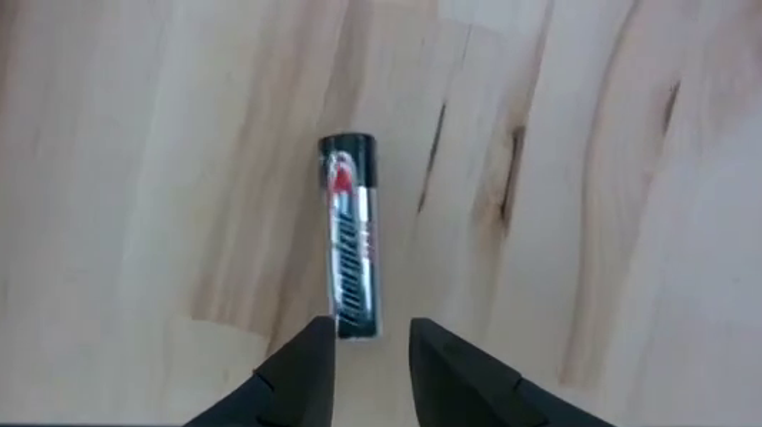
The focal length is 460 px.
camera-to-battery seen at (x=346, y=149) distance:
0.11 m
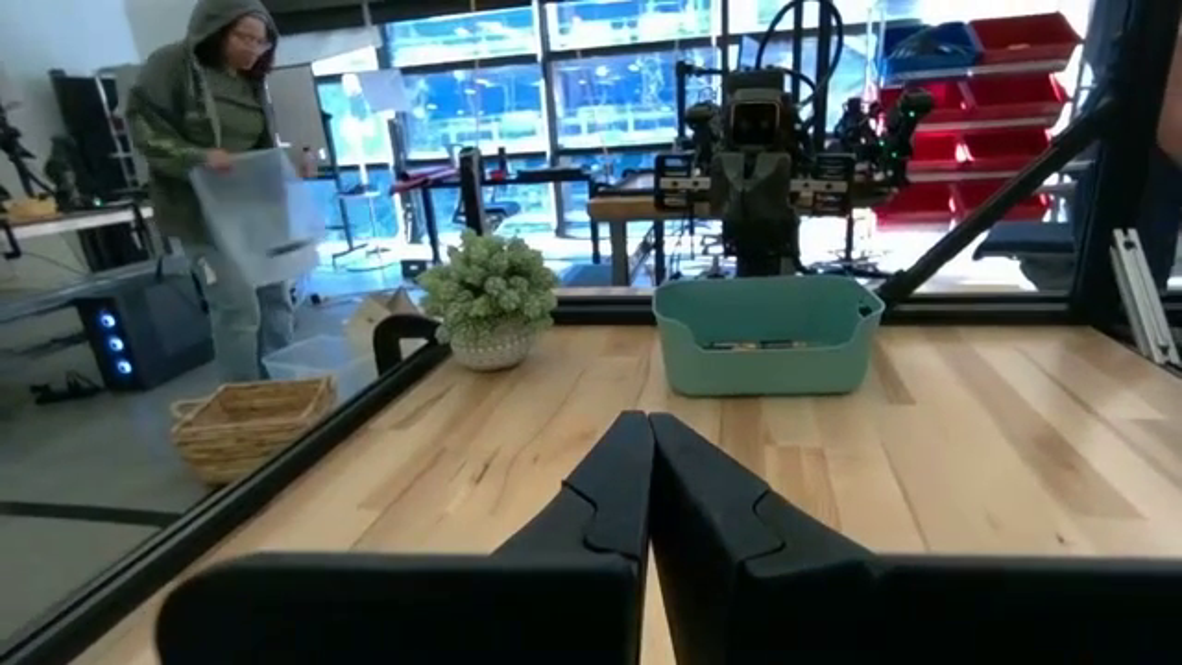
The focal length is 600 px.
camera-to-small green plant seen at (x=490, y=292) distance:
0.58 m
